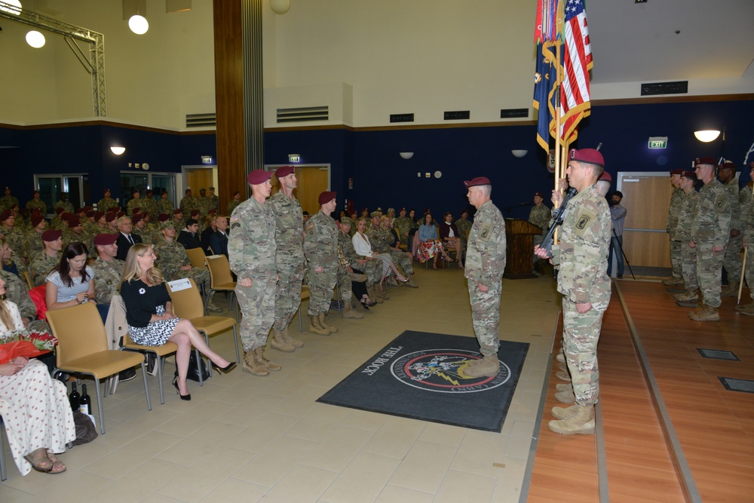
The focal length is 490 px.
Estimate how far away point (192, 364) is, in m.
4.445
